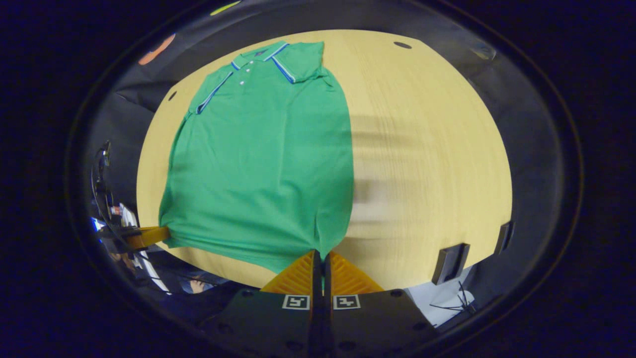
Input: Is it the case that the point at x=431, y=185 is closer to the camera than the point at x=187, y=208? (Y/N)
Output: Y
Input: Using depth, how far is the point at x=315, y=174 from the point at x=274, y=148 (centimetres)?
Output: 7.4 cm
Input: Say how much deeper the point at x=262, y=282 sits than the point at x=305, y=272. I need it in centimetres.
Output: 9.1 cm
